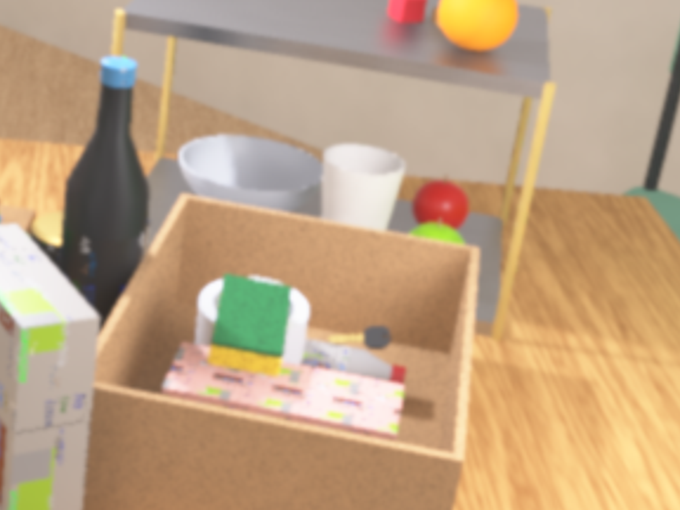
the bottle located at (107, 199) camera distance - 1.3 m
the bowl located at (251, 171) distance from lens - 1.8 m
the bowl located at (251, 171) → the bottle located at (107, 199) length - 0.5 m
